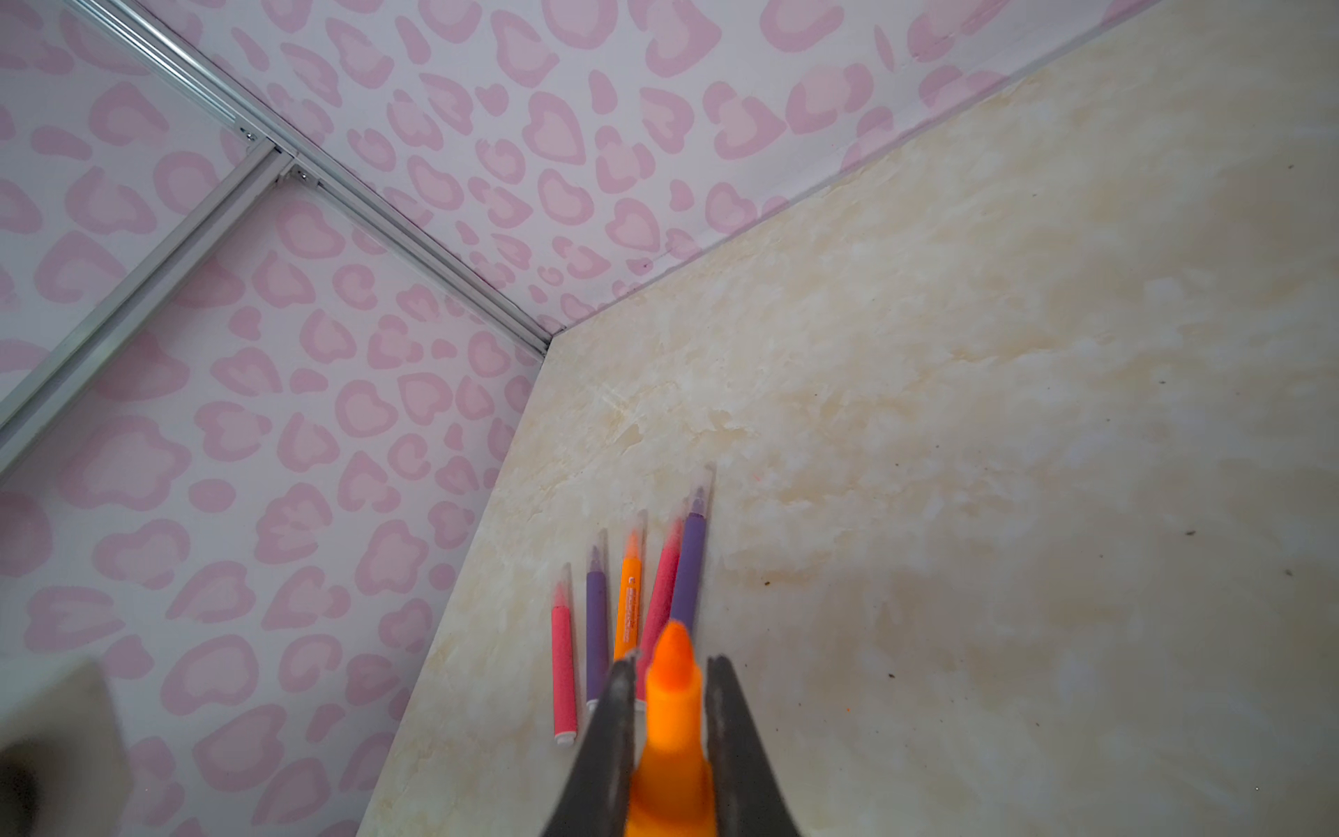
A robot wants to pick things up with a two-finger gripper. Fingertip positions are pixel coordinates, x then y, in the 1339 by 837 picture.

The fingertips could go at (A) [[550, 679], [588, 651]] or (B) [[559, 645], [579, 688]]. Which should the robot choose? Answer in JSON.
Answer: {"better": "A", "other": "too_narrow"}

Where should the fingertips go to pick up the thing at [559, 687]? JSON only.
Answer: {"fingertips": [[548, 676], [589, 649]]}

